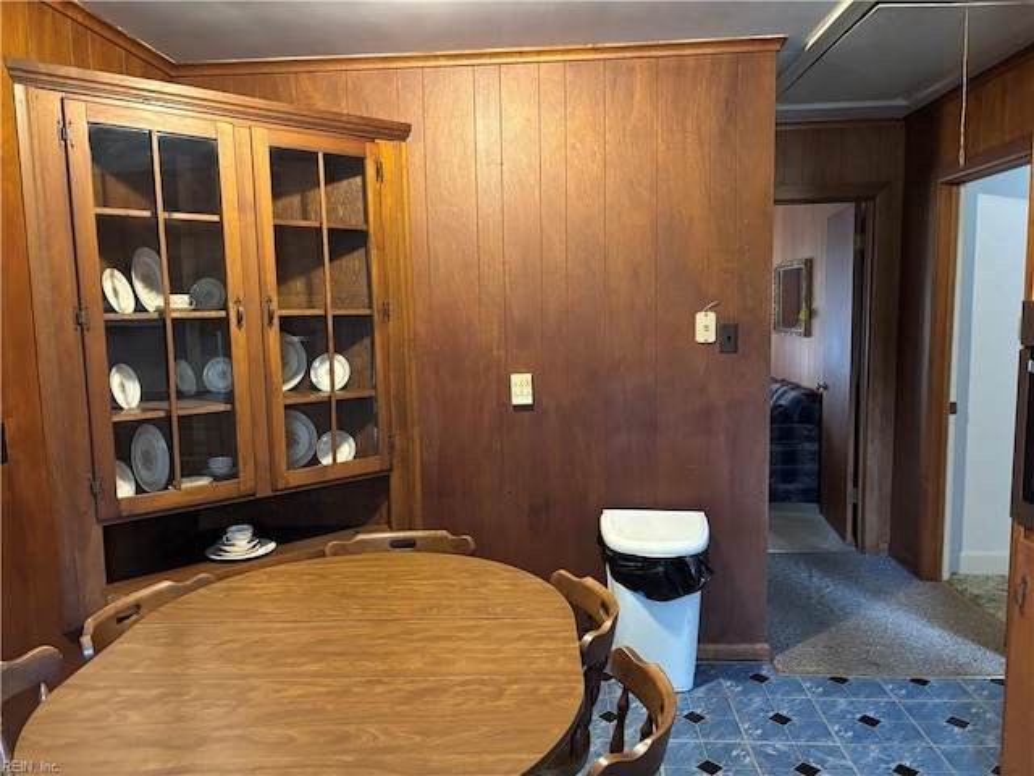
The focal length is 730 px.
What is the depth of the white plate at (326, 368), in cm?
262.1
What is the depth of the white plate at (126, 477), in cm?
224.8
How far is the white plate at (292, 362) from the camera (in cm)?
256.4
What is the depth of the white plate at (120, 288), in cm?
221.5
